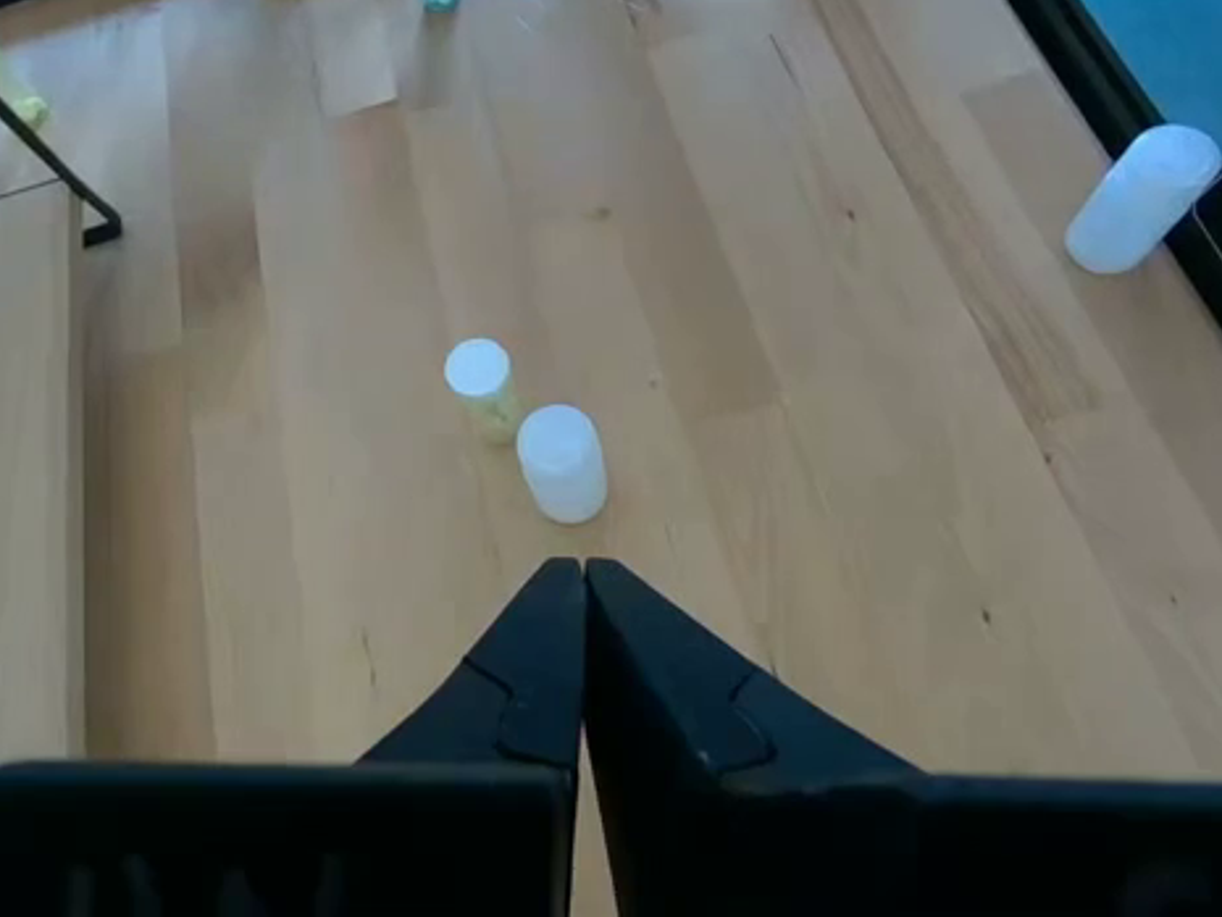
**Question:** Measured side to side, is the small white bottle at 1154,182 larger than 2 cm?
(A) No (B) Yes
**Answer:** B

**Question:** Give me the depth of the small white bottle at 1154,182.
(A) 34 cm (B) 122 cm (C) 64 cm (D) 230 cm
**Answer:** A

